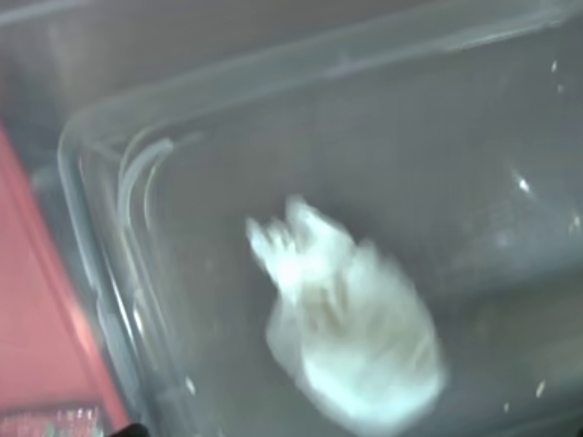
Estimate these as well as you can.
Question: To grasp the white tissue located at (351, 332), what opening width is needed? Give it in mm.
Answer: It's about 62 mm across.

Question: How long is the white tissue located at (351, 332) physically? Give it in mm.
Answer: I'd say 102 mm.

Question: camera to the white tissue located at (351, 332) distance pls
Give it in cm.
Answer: About 19.7 cm from the camera.

